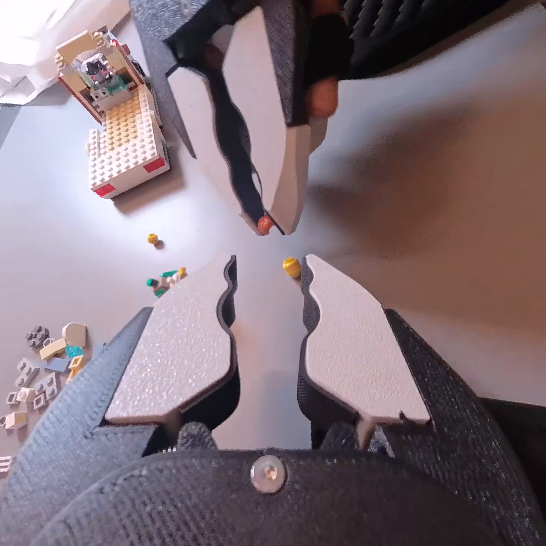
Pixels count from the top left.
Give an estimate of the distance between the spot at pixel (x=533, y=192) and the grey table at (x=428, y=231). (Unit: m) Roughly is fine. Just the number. 0.06
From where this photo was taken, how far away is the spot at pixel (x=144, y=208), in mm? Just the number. 243
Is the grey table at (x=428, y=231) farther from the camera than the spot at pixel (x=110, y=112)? No.
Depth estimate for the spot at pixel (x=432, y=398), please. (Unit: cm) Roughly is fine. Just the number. 7
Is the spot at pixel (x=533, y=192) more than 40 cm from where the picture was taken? No.
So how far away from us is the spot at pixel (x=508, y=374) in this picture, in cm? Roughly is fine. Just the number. 13
